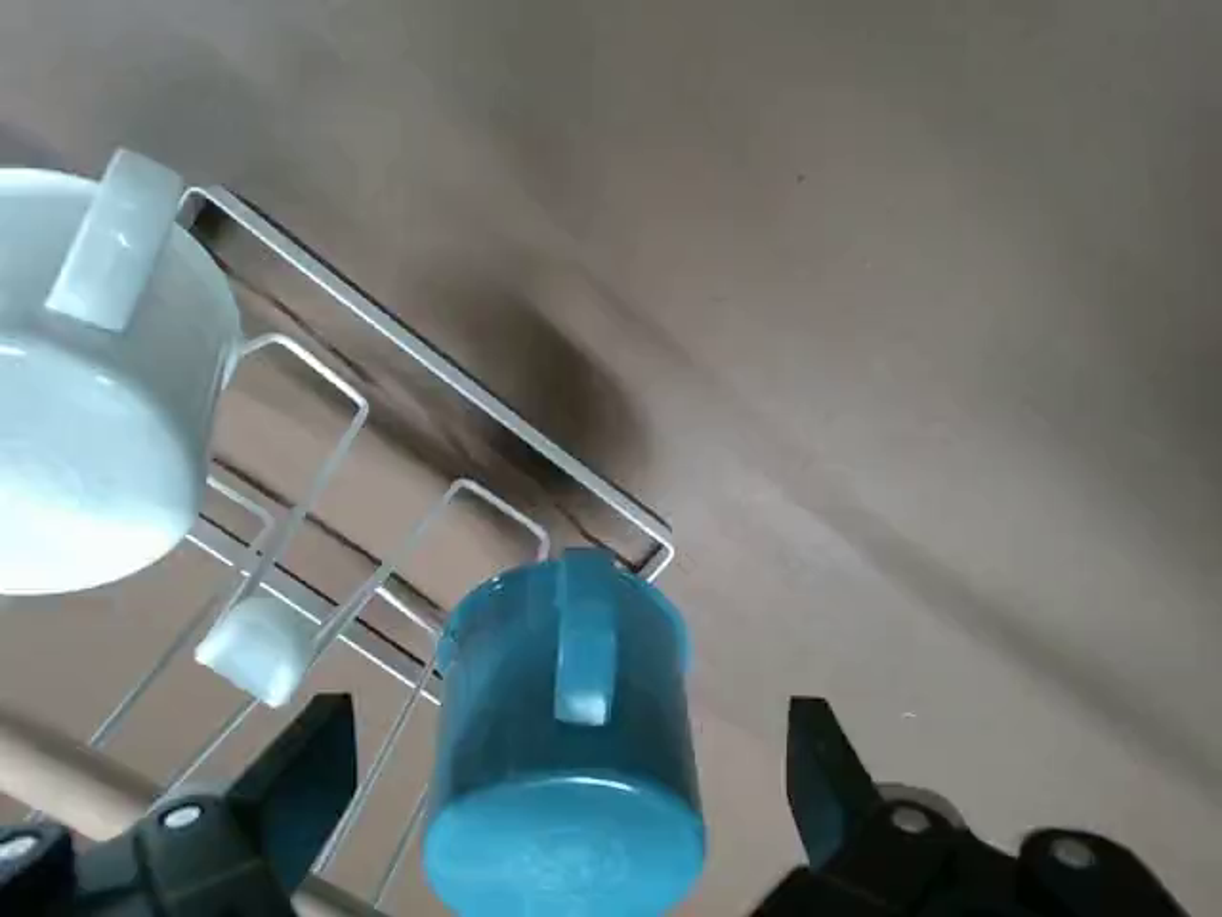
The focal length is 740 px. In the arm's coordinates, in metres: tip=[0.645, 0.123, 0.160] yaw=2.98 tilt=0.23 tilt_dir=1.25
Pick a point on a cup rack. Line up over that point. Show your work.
Cup rack: pixel (443, 369)
Where the gripper would land: (578, 687)
Error right in the picture ≈ -0.069 m
Error up in the picture ≈ 0.035 m
Picture right, in the arm's axes = (cos(yaw), sin(yaw)) = (cos(2.98), sin(2.98)) = (-0.987, 0.161)
Picture up, in the arm's axes = (-sin(yaw), cos(yaw)) = (-0.161, -0.987)
Move = error right × picture right + error up × picture up = -0.069 × (-0.987, 0.161) + 0.035 × (-0.161, -0.987) = (0.062, -0.046) m
Goal = tip + move = (0.645, 0.123) + (0.062, -0.046) = (0.707, 0.077) m
Length of the move = √(0.062² + (-0.046)²) = 0.077 m
Lined up already (within 0.02 m)? 0.077 ≥ 0.02, so no
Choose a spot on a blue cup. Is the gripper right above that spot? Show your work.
Blue cup: pixel (566, 746)
Where the gripper would land: (578, 687)
Error right in the picture ≈ -0.002 m
Error up in the picture ≈ -0.009 m
Picture right, in the arm's axes = (cos(yaw), sin(yaw)) = (cos(2.98), sin(2.98)) = (-0.987, 0.161)
Picture up, in the arm's axes = (-sin(yaw), cos(yaw)) = (-0.161, -0.987)
Move = error right × picture right + error up × picture up = -0.002 × (-0.987, 0.161) + (-0.009) × (-0.161, -0.987) = (0.003, 0.009) m
Goal = tip + move = (0.645, 0.123) + (0.003, 0.009) = (0.648, 0.132) m
Length of the move = √(0.003² + 0.009²) = 0.009 m
Lined up (within 0.02 m)? 0.009 < 0.02, so yes
